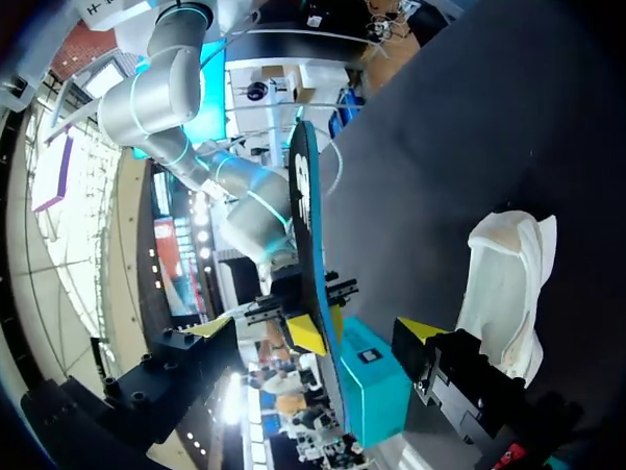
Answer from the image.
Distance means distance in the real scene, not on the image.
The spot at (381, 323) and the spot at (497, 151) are 51.8 cm apart.
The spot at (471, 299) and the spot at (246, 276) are 633.2 cm apart.
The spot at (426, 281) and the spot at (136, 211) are 687.3 cm apart.
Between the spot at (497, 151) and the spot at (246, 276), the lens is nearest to the spot at (497, 151).
